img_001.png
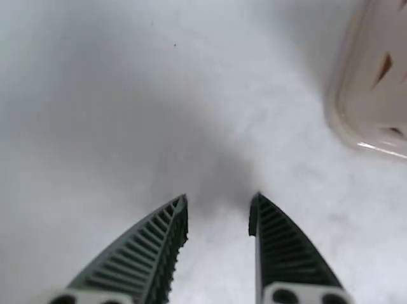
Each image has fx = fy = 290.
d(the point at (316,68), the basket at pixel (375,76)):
3.2 cm
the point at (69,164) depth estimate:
13.6 cm
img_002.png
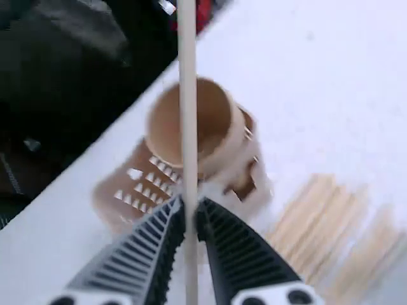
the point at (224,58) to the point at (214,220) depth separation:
28.5 cm
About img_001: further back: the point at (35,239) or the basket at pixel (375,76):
the point at (35,239)
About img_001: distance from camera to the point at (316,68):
12.7 cm
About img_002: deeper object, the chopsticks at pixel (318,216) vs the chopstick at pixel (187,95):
the chopsticks
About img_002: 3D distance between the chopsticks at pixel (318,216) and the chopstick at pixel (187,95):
25.6 cm
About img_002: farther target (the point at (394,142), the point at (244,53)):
the point at (244,53)
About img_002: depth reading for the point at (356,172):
31.7 cm
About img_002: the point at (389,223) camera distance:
29.6 cm
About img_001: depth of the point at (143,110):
13.1 cm
